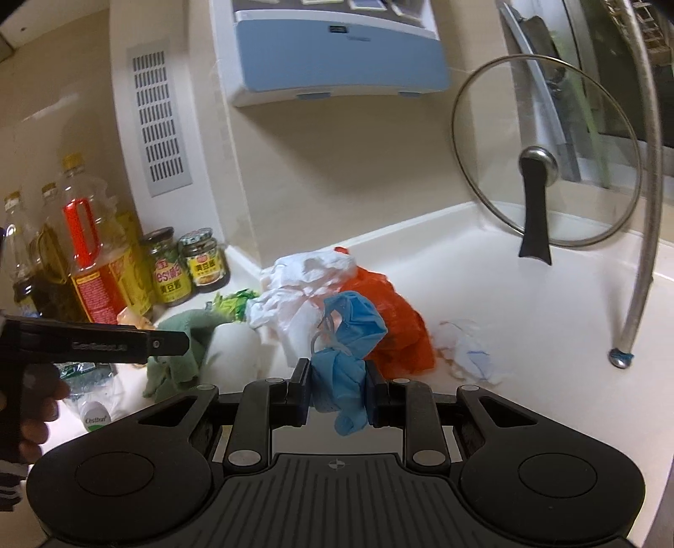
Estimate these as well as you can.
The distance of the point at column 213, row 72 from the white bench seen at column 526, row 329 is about 47 cm.
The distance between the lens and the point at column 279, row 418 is 9 cm.
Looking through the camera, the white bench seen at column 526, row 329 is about 28 cm away.
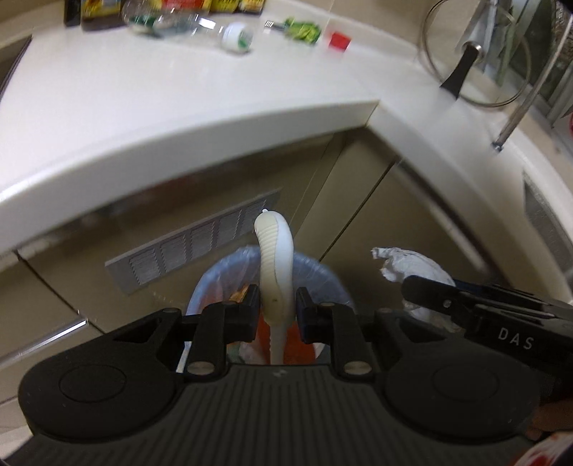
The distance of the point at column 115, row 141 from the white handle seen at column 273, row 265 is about 12 cm.
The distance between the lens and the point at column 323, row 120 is 23 cm.
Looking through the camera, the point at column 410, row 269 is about 17 cm away.
